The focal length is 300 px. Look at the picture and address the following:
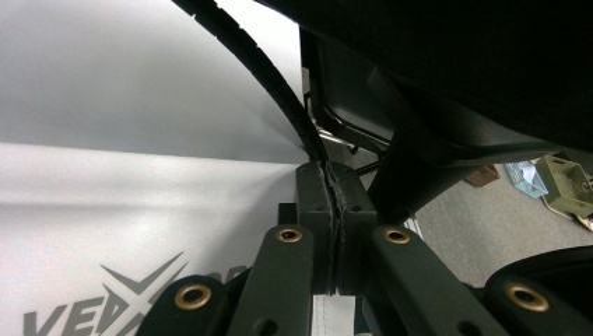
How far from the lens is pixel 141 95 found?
5.95 inches

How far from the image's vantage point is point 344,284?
0.08m

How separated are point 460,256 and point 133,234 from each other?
151.0 cm

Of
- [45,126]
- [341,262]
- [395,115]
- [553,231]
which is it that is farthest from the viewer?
[553,231]

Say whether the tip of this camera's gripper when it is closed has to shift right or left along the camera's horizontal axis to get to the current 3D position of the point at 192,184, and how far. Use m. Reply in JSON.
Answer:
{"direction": "left", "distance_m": 0.054}

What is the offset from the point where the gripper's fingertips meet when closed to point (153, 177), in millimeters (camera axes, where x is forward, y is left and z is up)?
(16, 71, 4)

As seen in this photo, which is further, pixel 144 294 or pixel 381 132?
pixel 381 132

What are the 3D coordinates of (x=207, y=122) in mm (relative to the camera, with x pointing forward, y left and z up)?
(161, 47, 24)

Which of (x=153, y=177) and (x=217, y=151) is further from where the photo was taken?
(x=217, y=151)

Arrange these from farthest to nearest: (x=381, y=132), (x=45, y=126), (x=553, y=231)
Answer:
(x=553, y=231) > (x=381, y=132) > (x=45, y=126)

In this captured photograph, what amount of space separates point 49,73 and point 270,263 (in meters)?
0.14

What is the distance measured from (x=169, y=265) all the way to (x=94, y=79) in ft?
0.34

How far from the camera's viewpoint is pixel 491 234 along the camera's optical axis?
5.137 feet

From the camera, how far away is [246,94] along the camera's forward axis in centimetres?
18.9

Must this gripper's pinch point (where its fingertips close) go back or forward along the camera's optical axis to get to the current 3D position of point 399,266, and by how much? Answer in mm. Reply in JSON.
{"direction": "back", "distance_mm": 51}

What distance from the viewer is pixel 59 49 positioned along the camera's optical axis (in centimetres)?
14.4

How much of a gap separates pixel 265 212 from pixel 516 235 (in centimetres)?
200.6

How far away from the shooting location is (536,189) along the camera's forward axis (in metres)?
2.05

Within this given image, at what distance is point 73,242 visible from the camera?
10.3cm

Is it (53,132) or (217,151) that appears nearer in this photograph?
(53,132)

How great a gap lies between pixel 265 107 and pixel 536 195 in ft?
8.28

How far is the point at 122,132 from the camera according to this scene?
13.5cm

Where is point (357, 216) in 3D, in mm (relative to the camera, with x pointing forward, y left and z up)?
(82, -16, -13)

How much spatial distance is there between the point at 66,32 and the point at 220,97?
8.0 centimetres

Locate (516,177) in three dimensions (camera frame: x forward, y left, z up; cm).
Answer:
(206.9, -151.3, -6.1)

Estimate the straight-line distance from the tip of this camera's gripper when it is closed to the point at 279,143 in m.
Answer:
0.07

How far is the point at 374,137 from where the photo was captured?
0.70 m
